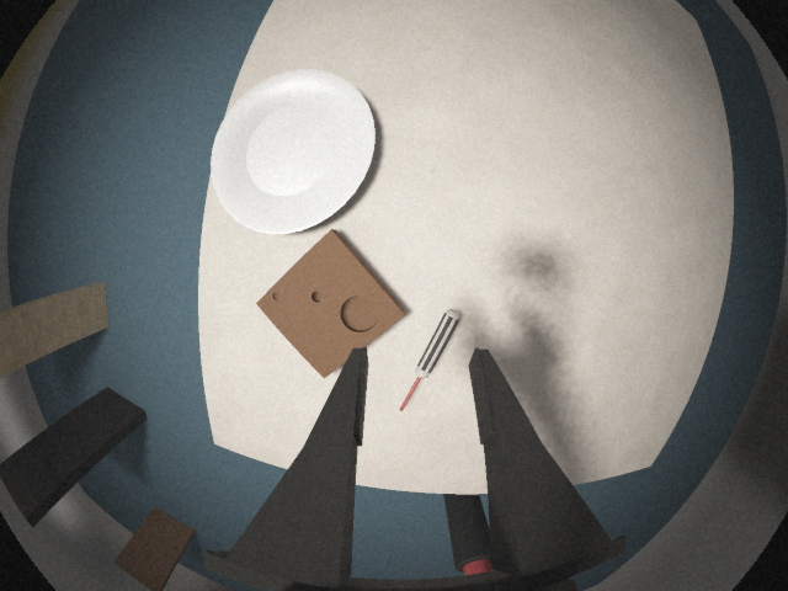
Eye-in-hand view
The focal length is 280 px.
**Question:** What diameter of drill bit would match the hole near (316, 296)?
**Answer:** 10 millimeters

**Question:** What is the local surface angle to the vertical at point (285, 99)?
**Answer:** 66°

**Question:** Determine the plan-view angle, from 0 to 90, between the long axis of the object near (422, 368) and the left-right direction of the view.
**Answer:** 66°

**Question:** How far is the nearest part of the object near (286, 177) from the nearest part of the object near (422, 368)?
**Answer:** 136 millimeters

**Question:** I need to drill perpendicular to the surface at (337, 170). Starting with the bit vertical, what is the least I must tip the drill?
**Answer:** 23°

